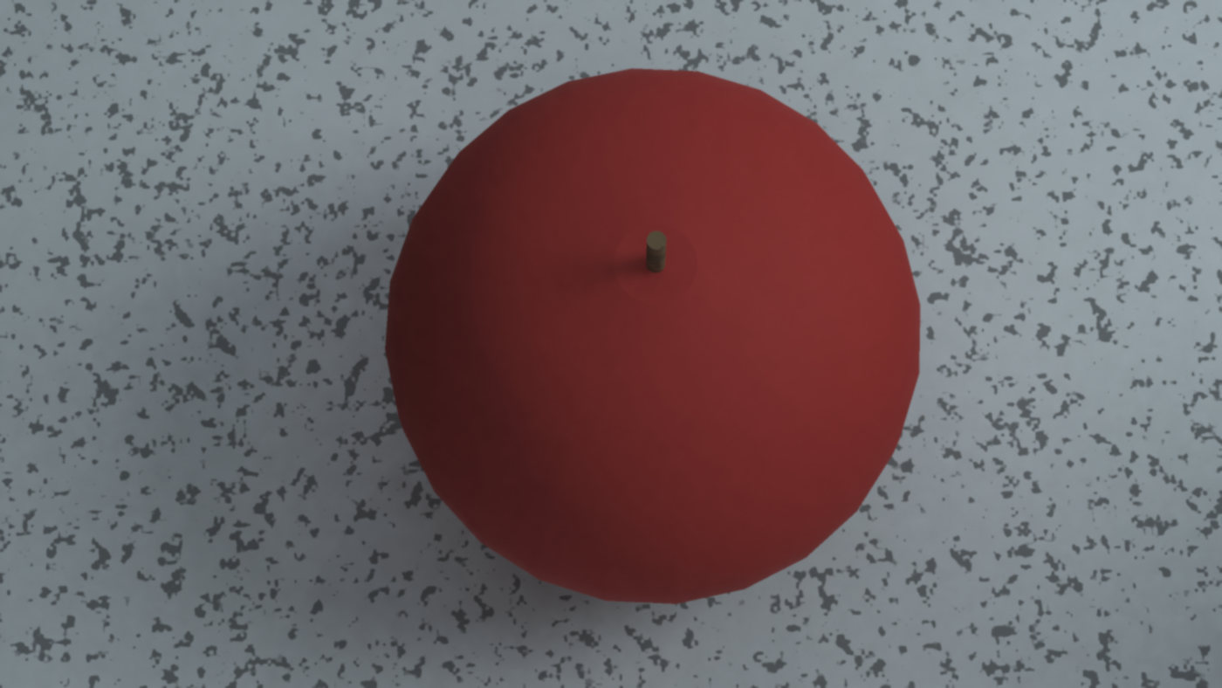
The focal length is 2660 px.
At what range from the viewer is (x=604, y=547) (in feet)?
1.177

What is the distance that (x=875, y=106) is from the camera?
1.411 feet

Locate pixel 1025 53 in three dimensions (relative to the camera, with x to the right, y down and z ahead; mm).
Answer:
(67, -47, 432)

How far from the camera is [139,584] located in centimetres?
41.0

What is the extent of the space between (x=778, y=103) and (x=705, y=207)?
0.100 feet

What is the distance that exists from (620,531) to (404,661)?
65 mm

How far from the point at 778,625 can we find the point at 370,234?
9.0cm

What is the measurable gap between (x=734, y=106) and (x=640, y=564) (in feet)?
0.211

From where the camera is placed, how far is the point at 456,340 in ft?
1.170

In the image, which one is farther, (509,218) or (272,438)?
(272,438)

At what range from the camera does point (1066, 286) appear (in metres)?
0.422

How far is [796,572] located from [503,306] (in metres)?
0.082

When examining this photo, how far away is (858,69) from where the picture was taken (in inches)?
17.00

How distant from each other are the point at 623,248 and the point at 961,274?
0.297ft

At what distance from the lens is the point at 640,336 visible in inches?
13.68

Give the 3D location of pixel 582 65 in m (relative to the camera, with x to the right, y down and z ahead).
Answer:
(-0.005, -0.045, 0.432)

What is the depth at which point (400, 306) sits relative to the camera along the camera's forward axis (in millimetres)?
369

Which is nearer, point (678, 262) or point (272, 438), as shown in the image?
point (678, 262)

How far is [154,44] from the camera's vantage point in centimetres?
43.3

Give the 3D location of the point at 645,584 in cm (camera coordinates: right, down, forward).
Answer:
(0.5, 3.3, 36.7)

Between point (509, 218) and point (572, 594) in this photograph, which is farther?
point (572, 594)
